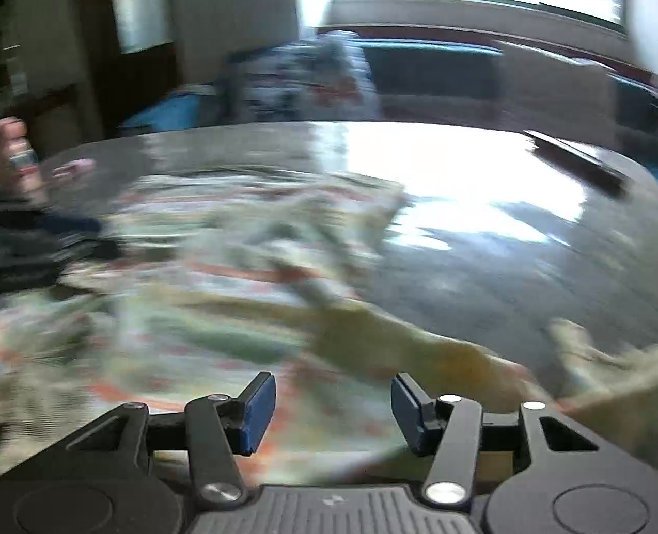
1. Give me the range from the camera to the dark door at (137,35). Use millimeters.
It's roughly 2212 millimeters from the lens.
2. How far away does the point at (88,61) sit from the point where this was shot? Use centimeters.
The depth is 209.4 centimeters.
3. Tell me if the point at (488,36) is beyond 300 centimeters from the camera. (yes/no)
no
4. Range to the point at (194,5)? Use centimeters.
That's 175.6 centimeters.
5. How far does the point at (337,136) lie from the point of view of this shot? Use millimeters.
About 532 millimeters from the camera.
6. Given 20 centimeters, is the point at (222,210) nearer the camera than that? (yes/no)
no
